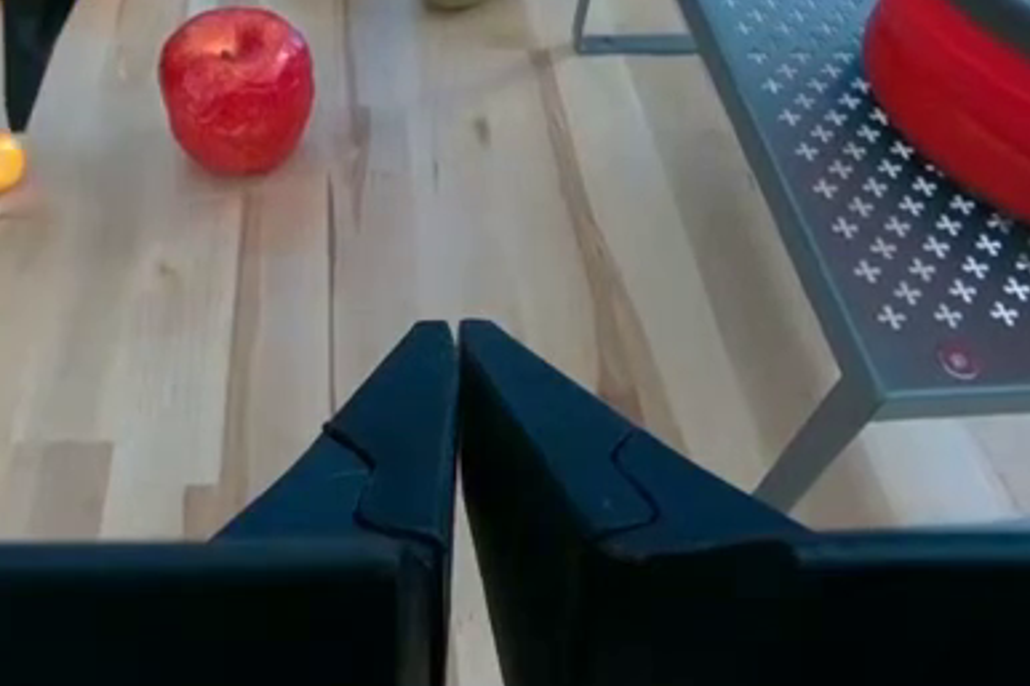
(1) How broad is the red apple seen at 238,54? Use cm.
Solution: about 7.0 cm
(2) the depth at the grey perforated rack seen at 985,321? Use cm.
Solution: about 23.1 cm
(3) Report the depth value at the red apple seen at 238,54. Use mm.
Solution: about 407 mm
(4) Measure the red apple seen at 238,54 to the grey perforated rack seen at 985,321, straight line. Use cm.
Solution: about 30.8 cm
